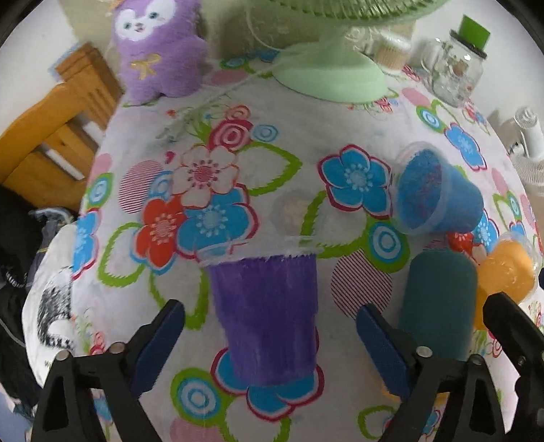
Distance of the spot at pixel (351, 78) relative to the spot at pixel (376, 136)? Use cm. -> ~10cm
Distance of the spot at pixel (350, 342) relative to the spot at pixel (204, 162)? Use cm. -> ~21cm
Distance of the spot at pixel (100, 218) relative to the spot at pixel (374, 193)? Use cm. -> ~29cm
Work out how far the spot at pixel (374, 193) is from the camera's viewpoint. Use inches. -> ~8in
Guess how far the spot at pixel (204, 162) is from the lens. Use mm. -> ~212mm
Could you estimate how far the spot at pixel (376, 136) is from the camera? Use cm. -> ~22cm
